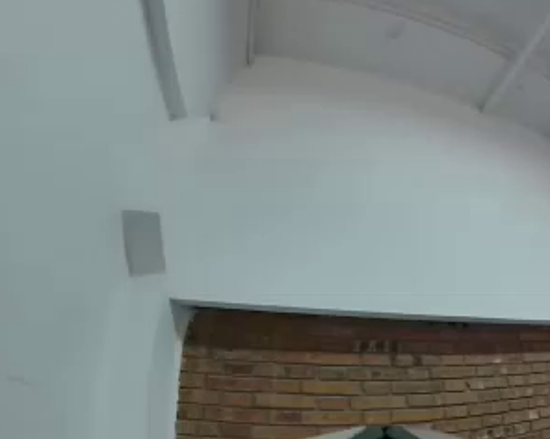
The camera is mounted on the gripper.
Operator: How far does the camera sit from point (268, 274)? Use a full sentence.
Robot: Point (268, 274) is at a depth of 42.3 inches.
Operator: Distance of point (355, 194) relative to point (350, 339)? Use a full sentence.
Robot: A string stretched from point (350, 339) to point (355, 194) would measure 25.8 inches.
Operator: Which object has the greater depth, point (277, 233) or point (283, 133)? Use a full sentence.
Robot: Seen from the camera, of point (277, 233) and point (283, 133) the further one is point (283, 133).
